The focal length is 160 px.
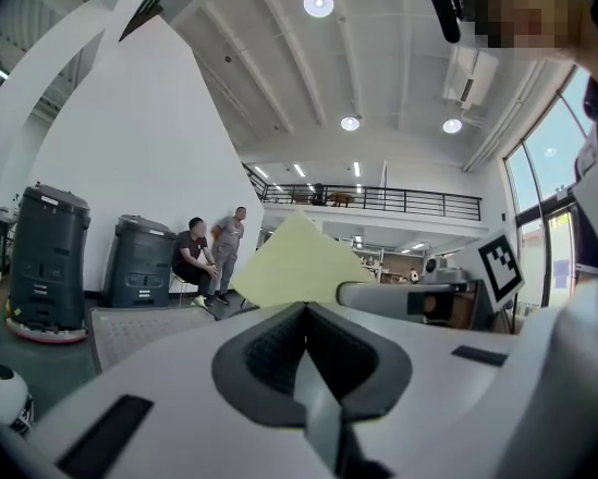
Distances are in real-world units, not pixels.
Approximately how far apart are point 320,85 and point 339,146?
7.614 ft

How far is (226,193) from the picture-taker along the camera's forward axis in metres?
2.770

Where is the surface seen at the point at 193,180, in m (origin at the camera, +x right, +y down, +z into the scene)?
(-1.593, -0.865, 2.118)

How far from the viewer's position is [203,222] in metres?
2.032

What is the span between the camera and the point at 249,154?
696.4 cm

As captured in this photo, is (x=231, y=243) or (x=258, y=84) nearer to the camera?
(x=231, y=243)

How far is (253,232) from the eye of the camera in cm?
370.3

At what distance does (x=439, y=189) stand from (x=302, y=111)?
18.976ft

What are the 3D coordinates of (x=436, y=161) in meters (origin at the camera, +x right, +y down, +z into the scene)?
(4.783, -2.591, 4.324)

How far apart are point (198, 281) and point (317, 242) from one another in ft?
6.971

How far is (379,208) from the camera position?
5186 mm

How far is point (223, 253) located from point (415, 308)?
290.1 cm

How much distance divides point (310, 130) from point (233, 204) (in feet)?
16.923

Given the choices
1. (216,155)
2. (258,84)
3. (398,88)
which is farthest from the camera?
(258,84)

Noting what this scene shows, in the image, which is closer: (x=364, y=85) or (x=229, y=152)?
(x=229, y=152)

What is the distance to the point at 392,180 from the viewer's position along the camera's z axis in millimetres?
5179

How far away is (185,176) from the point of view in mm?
1992

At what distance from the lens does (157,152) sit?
4.999 feet

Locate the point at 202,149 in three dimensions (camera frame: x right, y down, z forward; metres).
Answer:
(-1.520, -1.373, 2.113)

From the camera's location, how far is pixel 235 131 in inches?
248.86

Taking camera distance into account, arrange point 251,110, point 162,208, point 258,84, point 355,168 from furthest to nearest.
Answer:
point 355,168, point 251,110, point 258,84, point 162,208

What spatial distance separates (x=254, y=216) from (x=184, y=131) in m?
2.222
